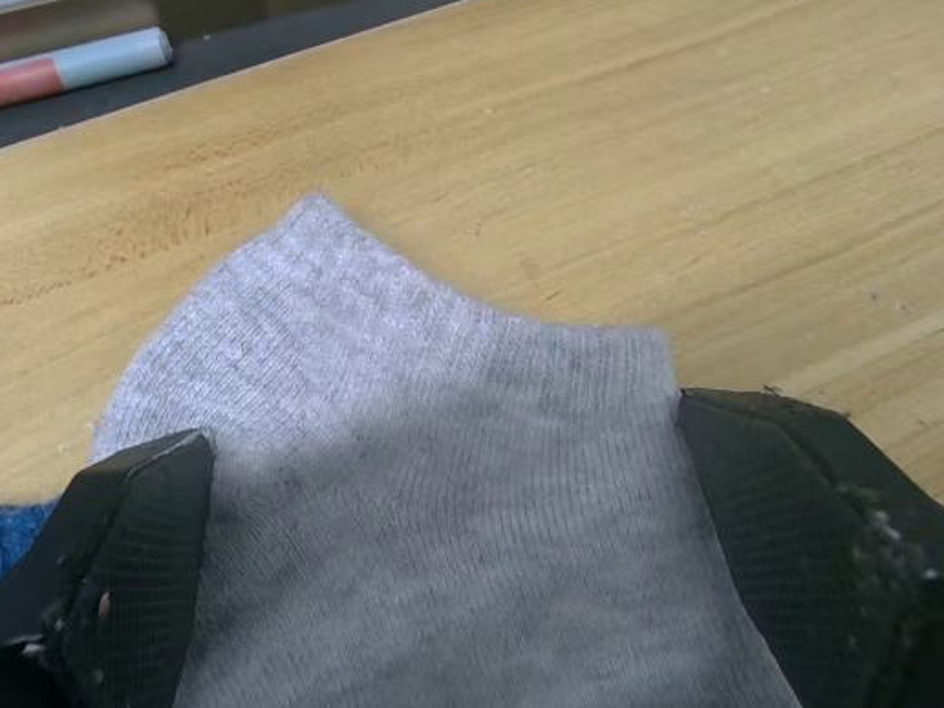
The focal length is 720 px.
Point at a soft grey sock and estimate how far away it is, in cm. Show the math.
Pixel: (463, 553)
Endpoints: (207, 562), (672, 421)
Size in pixels = √((672 - 207)² + (562 - 421)²) = 486 px
Actual size ≈ 7.0 cm
Depth = focal length · actual size / size in pixels = 720 · 7.0 / 486 = 10.4 cm
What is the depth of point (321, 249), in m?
0.118
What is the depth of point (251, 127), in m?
0.138
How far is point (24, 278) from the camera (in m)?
0.125
